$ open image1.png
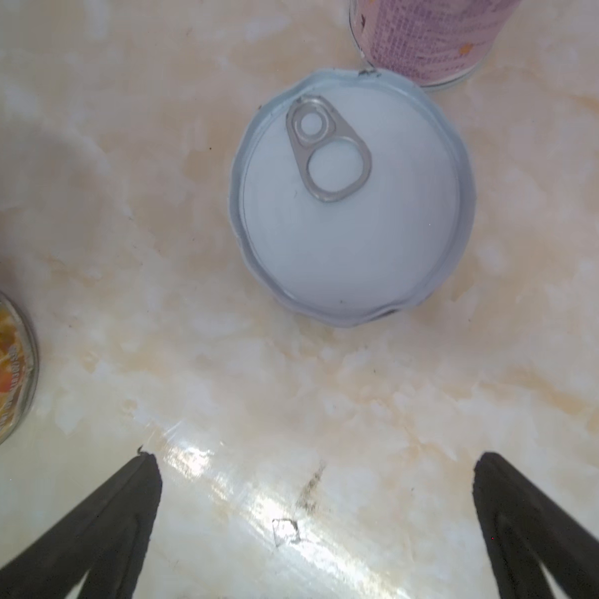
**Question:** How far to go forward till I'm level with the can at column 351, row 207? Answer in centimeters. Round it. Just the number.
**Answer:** 4

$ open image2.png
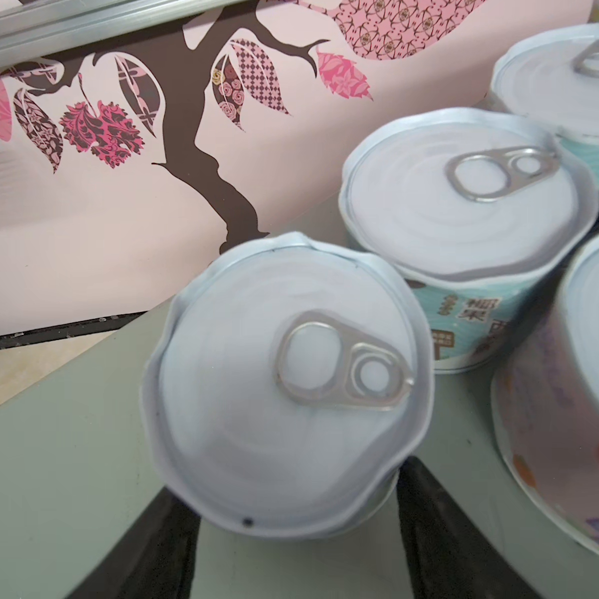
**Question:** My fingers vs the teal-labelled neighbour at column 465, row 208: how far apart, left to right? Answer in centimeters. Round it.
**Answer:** right by 5

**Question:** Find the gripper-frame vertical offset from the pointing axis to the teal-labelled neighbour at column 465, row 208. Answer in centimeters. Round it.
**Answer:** up by 6

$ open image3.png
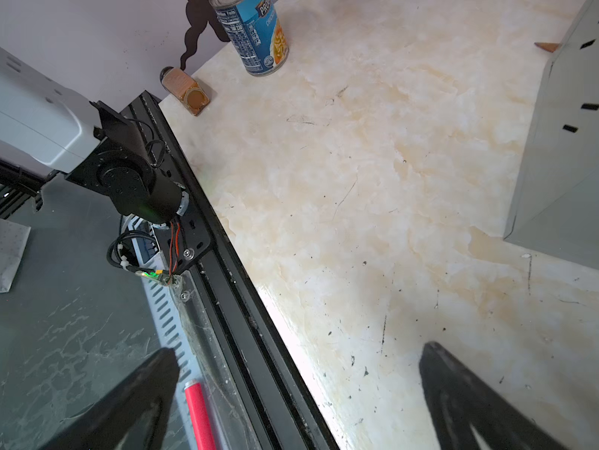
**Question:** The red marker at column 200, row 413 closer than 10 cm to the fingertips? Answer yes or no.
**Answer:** no

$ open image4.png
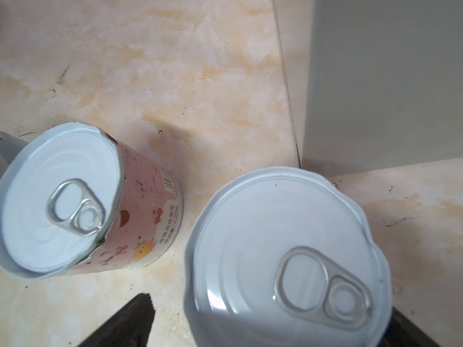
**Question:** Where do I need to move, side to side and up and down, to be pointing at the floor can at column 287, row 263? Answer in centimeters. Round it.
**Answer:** right by 1, up by 3

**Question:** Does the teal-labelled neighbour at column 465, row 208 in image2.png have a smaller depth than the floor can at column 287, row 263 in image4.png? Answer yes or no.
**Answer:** no

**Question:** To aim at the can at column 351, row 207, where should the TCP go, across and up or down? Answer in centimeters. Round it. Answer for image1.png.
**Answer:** right by 1, up by 6

